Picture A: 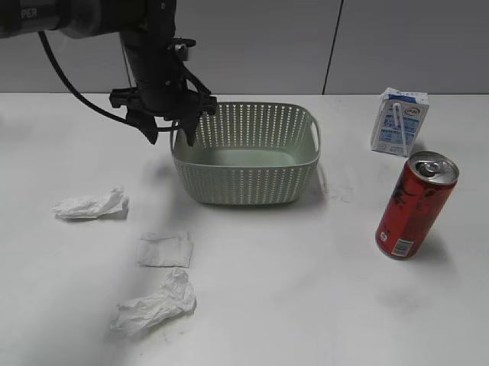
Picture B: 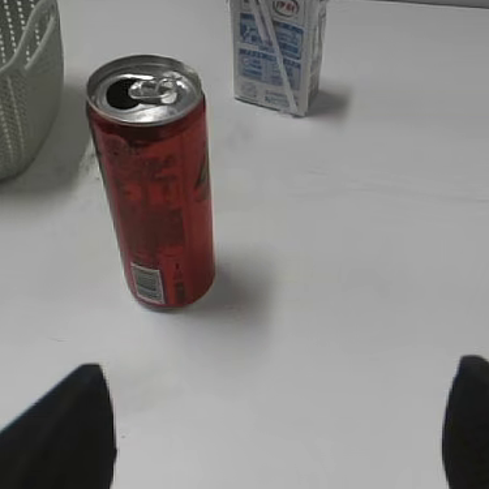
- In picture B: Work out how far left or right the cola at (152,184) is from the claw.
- 5.8 centimeters left.
